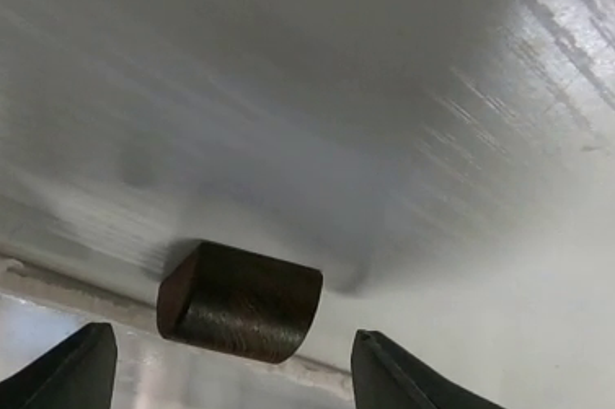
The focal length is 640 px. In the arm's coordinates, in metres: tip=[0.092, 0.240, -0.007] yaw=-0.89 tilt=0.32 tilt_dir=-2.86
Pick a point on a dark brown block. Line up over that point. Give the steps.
Dark brown block: pixel (230, 300)
Spot straight below the gripper: (228, 335)
Offset right in the image ≈ 0.000 m
Offset up in the image ≈ 0.013 m
Image right, in the arm's axes = (cos(yaw), sin(yaw)) = (cos(-0.89), sin(-0.89)) = (0.629, -0.777)
Image up, in the arm's axes = (-sin(yaw), cos(yaw)) = (0.777, 0.629)
Move = offset right · image right + offset up · image up = 0.000 · (0.629, -0.777) + 0.013 · (0.777, 0.629) = (0.010, 0.008) m
Goal = tip + move = (0.092, 0.240) + (0.010, 0.008) = (0.102, 0.248) m
Distance to move = √(0.010² + 0.008²) = 0.013 m
Already lined up (within 0.02 m)? 0.013 < 0.02, so yes
